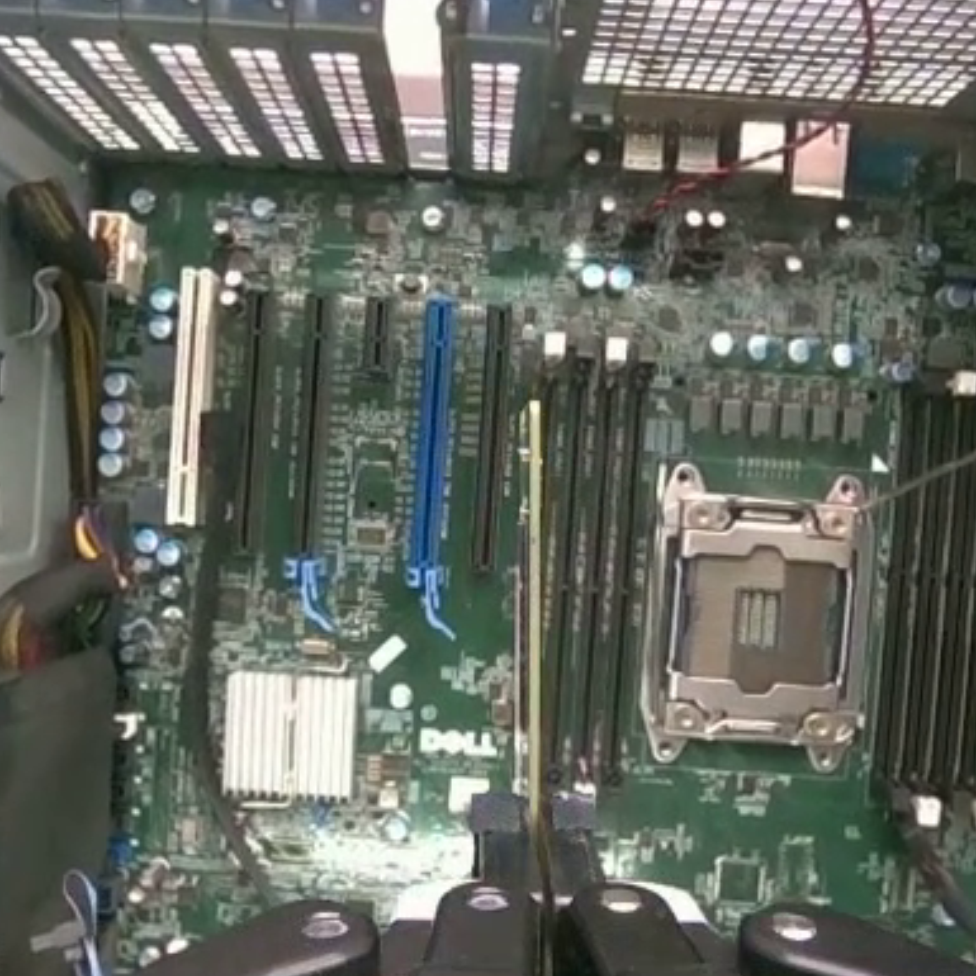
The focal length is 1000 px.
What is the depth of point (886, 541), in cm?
34.3
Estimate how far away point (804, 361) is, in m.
0.338
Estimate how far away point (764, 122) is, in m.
0.313
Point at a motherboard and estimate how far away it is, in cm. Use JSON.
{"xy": [627, 467], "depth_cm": 34.2}
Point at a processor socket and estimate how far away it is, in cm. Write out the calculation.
Position in the image: (756, 614)
Opposite edges: (750, 740), (762, 500)
Apparent size = √((762 - 750)² + (740 - 500)²) = 240 px
True size ≈ 8.2 cm
Depth = focal length · true size / apparent size = 1000 · 8.2 / 240 = 34.2 cm
